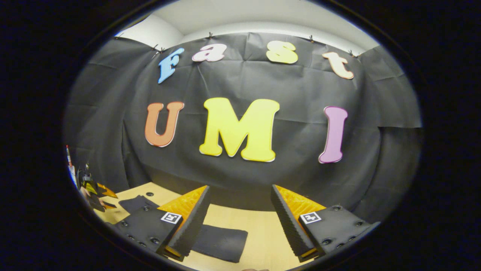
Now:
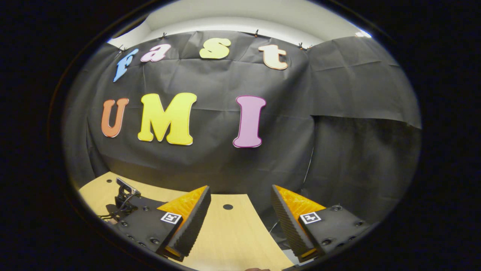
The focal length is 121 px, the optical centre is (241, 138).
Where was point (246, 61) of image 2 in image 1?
[317, 69]
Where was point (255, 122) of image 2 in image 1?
[339, 135]
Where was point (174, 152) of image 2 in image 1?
[249, 169]
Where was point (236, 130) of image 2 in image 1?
[323, 145]
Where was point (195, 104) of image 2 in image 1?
[277, 114]
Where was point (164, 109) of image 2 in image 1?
[239, 117]
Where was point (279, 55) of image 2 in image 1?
[343, 63]
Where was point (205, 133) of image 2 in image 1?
[289, 148]
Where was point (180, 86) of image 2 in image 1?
[254, 90]
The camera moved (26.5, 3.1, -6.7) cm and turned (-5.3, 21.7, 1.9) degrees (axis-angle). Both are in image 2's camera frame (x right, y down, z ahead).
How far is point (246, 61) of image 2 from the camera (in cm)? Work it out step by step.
Same point in image 1: (317, 69)
Lens distortion: too large to triangulate
Depth by eye ≈ 87.6 cm
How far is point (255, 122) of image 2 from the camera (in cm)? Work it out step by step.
Same point in image 1: (339, 135)
Lens distortion: too large to triangulate
Depth by eye ≈ 84.2 cm
